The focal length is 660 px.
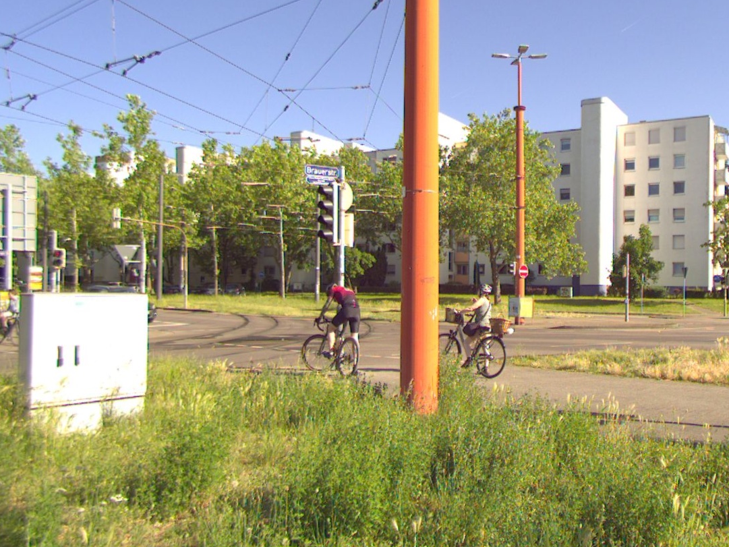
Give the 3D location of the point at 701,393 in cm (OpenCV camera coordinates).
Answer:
(479, 165, 887)

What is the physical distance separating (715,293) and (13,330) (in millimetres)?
61833

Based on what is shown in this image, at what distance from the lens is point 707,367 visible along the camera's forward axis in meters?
10.8

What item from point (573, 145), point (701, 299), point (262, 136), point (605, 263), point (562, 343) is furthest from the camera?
point (573, 145)

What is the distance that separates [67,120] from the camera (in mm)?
54365

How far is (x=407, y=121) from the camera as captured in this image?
7606 millimetres

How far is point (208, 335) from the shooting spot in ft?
74.1

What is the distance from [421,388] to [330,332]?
494 centimetres

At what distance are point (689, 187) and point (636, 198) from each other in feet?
18.5

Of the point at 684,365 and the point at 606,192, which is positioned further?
the point at 606,192

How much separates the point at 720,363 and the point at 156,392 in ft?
29.7

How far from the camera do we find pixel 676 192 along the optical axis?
6677 centimetres

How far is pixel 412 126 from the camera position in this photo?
7590 millimetres

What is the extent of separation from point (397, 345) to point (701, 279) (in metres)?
67.2

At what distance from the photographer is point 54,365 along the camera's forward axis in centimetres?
711

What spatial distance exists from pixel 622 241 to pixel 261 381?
55528mm

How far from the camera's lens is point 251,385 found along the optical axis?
26.3 feet

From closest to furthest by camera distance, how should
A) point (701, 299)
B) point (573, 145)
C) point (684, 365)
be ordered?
point (684, 365) → point (701, 299) → point (573, 145)

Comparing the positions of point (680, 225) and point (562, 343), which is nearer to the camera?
point (562, 343)

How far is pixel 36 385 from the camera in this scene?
7.00 metres

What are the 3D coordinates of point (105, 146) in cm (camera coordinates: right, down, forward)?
(-1667, -800, 4639)

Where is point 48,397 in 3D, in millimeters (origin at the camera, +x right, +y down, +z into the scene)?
(-3077, 1181, 7057)

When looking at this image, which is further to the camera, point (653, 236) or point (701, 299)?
point (653, 236)
